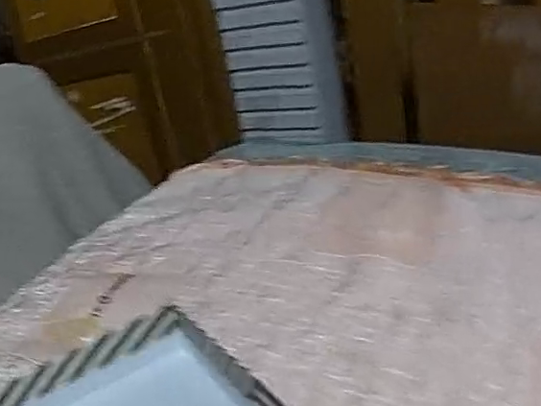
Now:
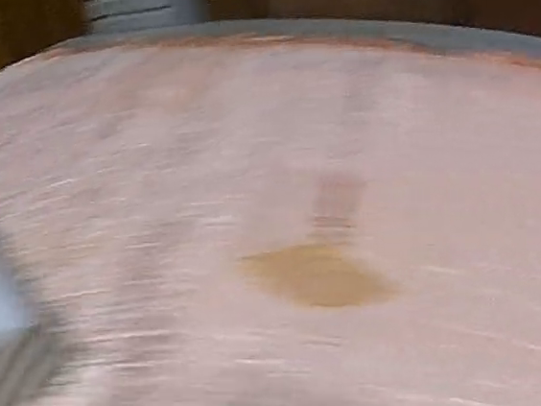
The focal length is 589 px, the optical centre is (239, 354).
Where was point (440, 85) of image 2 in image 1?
out of view
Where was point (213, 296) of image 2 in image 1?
out of view
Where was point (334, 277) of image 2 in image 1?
out of view
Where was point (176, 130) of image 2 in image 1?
[424, 286]
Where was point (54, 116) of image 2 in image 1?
[270, 246]
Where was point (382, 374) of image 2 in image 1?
out of view
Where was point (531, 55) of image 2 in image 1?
out of view
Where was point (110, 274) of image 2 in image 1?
out of view
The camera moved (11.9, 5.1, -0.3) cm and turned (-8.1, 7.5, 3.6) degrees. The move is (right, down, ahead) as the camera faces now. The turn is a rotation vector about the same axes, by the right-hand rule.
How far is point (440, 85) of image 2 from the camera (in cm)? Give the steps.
Same point in image 1: out of view, so can't triangulate
Depth ≈ 39.9 cm
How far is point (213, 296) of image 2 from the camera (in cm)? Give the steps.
Same point in image 1: out of view, so can't triangulate
Depth ≈ 27.2 cm
